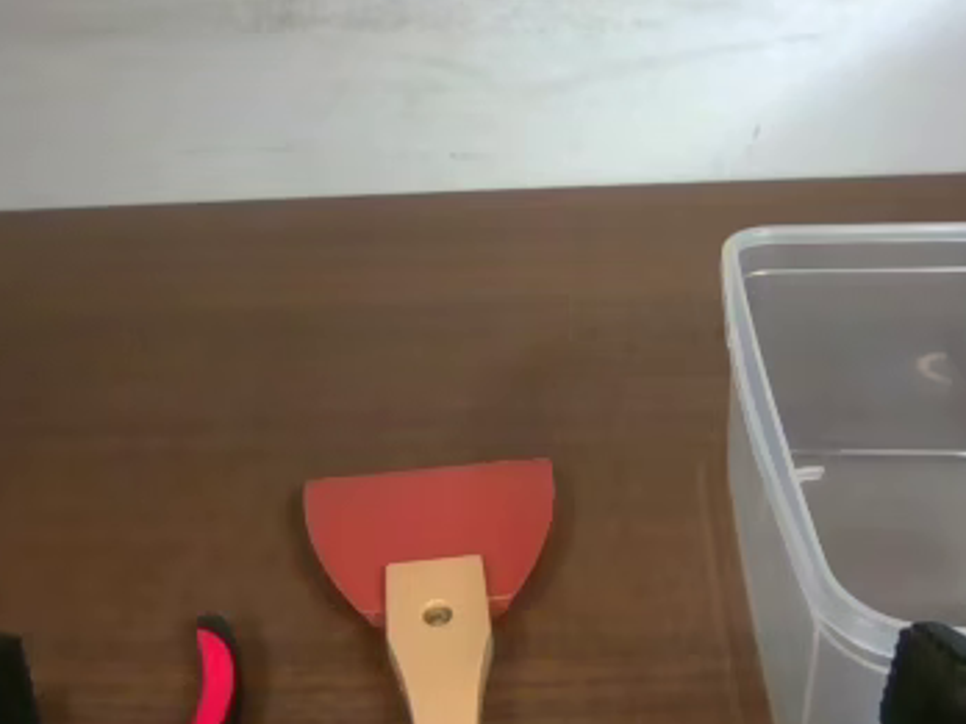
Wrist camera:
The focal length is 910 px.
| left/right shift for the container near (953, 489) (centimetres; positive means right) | 18.9 |
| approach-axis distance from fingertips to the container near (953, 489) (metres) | 0.219 |
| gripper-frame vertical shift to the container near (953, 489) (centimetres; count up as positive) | -12.7 |
